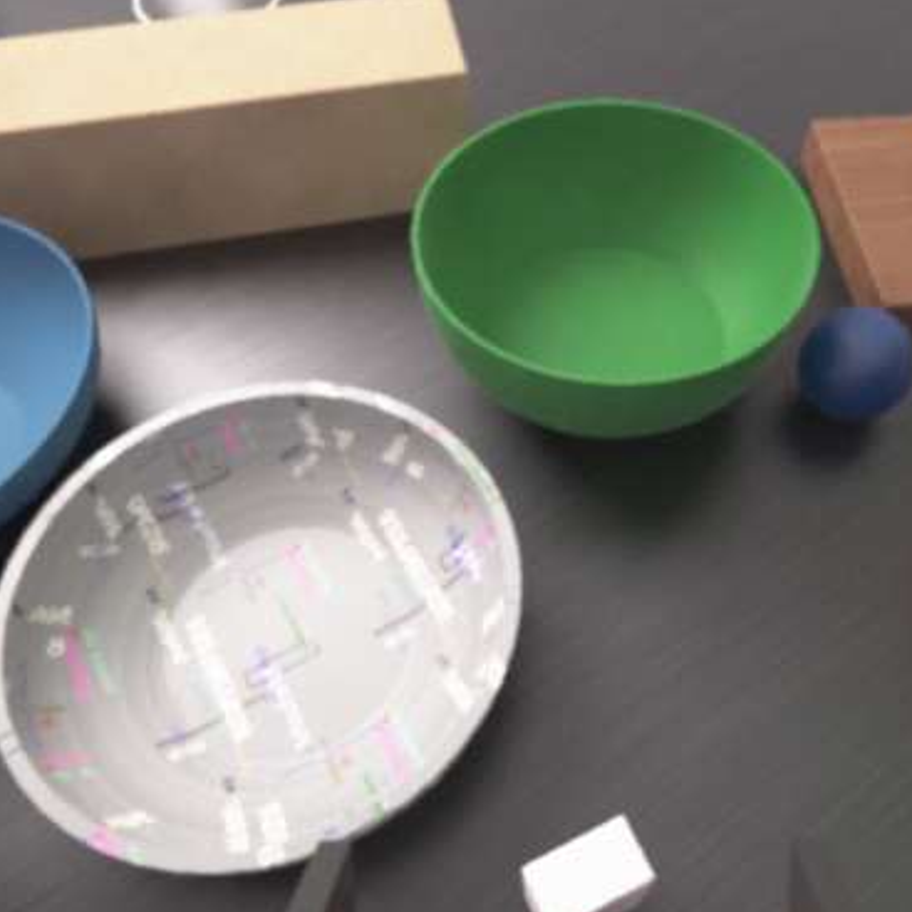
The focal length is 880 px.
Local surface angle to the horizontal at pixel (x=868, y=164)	0 degrees
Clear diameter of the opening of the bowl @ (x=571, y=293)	5.5 in
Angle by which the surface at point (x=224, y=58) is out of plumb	90 degrees
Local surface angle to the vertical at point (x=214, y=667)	90 degrees
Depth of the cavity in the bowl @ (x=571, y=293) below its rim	2.2 in
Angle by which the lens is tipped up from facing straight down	34 degrees
